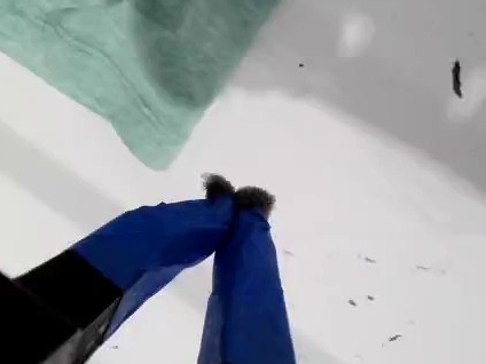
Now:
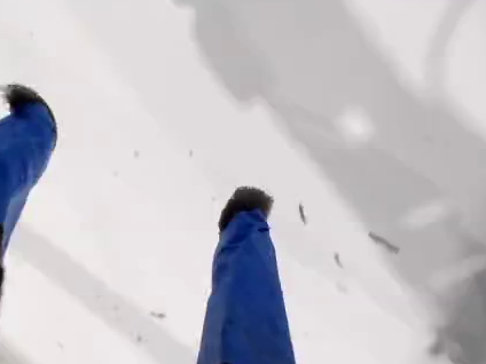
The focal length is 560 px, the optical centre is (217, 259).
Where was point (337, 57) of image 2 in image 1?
out of view
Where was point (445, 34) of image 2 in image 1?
out of view
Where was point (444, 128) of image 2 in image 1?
out of view
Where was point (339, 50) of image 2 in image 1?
out of view
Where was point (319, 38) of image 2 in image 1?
out of view
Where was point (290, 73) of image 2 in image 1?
out of view
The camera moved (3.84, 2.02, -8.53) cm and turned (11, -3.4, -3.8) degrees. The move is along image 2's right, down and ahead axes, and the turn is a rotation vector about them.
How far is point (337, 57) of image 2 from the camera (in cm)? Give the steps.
In image 1: out of view, so can't triangulate
Estimated depth ≈ 24.0 cm
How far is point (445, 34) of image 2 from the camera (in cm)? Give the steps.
In image 1: out of view, so can't triangulate
Estimated depth ≈ 21.8 cm
